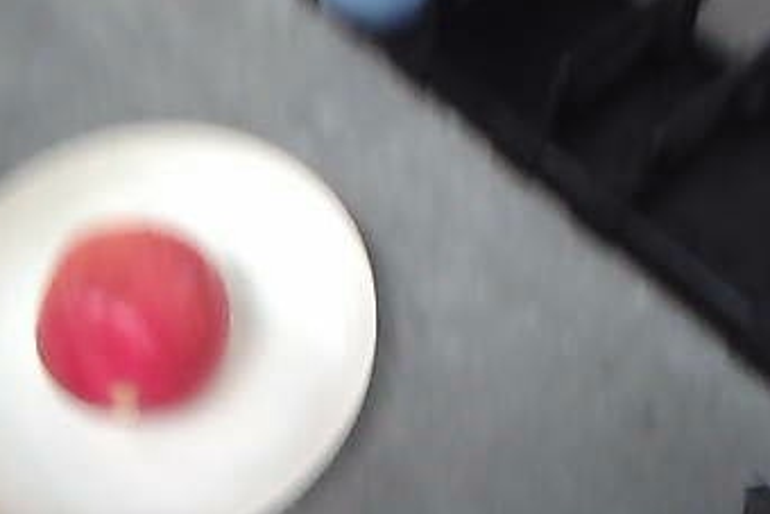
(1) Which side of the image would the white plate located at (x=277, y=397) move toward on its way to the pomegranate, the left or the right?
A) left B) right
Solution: A) left
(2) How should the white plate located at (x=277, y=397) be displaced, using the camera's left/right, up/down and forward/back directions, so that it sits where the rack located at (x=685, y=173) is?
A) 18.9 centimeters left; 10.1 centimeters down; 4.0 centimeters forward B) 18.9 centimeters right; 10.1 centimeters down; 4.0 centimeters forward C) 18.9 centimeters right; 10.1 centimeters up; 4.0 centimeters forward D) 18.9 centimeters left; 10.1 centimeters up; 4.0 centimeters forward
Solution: C) 18.9 centimeters right; 10.1 centimeters up; 4.0 centimeters forward
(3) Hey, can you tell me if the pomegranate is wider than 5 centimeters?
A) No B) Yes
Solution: B) Yes
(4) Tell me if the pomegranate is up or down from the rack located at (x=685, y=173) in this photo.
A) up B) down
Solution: B) down
